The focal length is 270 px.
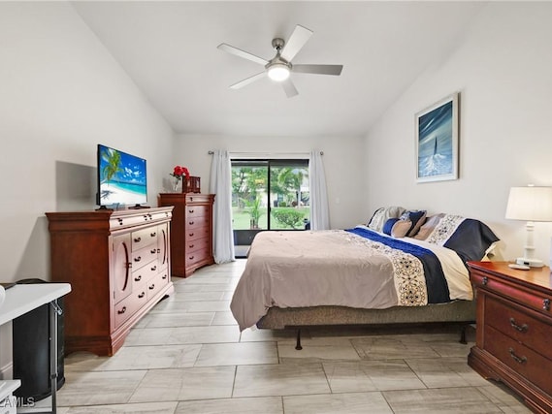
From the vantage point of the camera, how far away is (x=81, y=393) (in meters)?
1.66

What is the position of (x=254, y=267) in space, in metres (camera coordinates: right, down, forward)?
(-0.17, 0.47, 2.12)

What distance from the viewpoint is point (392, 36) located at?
283 centimetres

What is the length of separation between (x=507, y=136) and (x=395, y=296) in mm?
1685

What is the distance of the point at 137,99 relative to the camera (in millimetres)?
3617

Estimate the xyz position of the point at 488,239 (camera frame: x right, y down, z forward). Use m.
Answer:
(1.89, 0.29, 2.38)

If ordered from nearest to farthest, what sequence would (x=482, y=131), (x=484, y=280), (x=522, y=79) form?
(x=484, y=280), (x=522, y=79), (x=482, y=131)

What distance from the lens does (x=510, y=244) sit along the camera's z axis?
89.2 inches

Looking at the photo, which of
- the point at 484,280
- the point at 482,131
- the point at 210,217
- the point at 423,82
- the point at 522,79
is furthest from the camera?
the point at 210,217

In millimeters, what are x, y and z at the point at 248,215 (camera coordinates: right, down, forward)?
(-559, 181, 5560)

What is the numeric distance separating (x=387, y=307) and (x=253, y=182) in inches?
151

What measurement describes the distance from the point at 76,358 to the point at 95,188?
59.8 inches

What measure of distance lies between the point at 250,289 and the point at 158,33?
2.67 metres

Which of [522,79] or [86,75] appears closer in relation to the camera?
[522,79]

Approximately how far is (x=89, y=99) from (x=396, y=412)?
11.4 ft

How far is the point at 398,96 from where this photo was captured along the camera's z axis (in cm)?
400

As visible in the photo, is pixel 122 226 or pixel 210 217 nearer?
pixel 122 226

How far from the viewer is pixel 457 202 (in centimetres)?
288

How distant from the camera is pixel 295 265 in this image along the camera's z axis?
213 centimetres

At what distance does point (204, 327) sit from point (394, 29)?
347 cm

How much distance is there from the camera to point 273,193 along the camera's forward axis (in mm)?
5493

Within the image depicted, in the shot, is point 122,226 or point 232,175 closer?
point 122,226

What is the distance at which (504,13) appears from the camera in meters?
2.29
